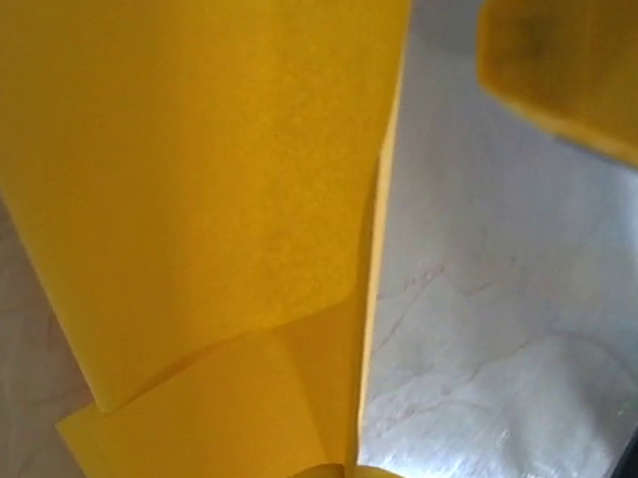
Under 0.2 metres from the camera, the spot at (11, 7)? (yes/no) yes
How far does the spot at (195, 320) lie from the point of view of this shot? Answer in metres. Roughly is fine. roughly 0.11 metres
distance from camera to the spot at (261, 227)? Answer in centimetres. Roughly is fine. roughly 11 centimetres
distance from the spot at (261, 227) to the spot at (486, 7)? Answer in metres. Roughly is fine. roughly 0.05 metres
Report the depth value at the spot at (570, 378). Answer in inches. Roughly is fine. roughly 9 inches
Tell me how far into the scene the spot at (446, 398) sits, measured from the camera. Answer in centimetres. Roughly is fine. roughly 17 centimetres
